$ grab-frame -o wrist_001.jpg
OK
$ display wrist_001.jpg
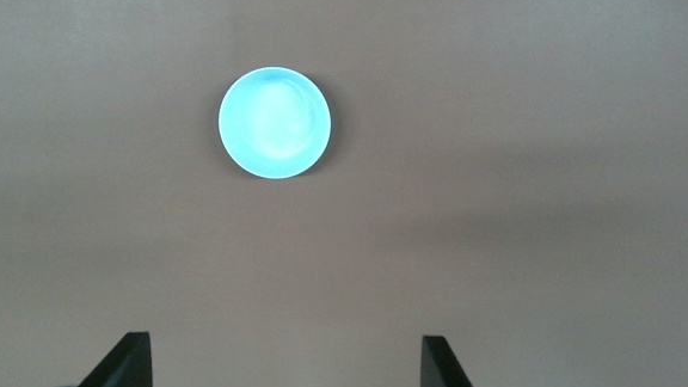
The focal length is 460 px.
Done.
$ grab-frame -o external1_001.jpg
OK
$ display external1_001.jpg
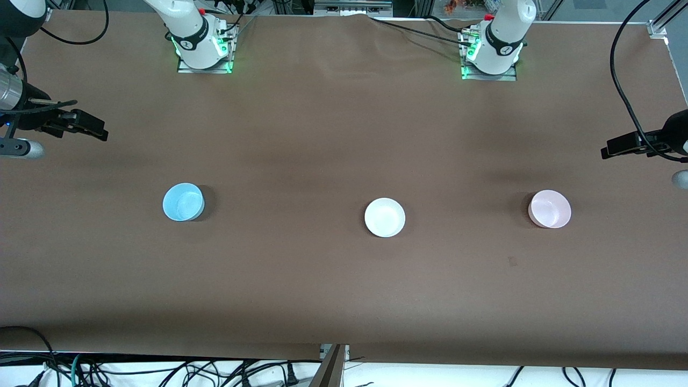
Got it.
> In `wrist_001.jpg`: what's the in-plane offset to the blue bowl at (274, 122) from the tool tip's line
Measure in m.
0.038 m left and 0.080 m up.
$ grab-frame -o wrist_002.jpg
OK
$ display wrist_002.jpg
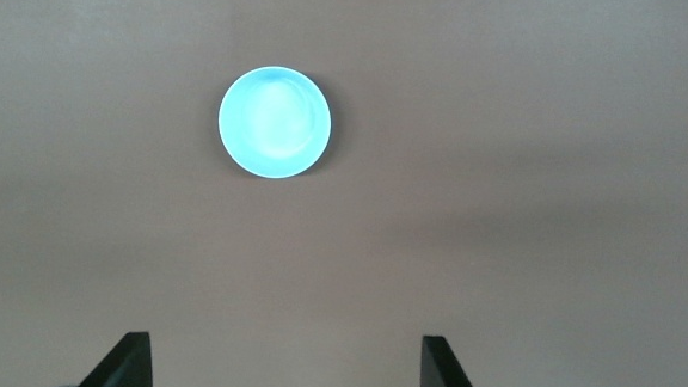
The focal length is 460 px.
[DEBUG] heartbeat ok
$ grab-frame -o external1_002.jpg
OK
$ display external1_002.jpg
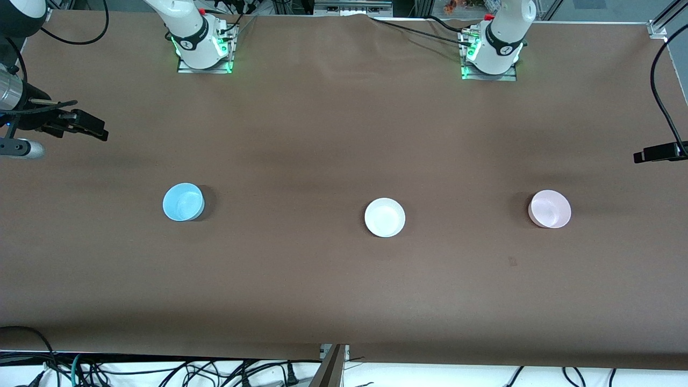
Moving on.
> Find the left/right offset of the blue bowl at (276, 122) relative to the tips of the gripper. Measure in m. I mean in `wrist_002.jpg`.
0.037 m left.
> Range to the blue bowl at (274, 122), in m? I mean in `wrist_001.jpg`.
0.535 m.
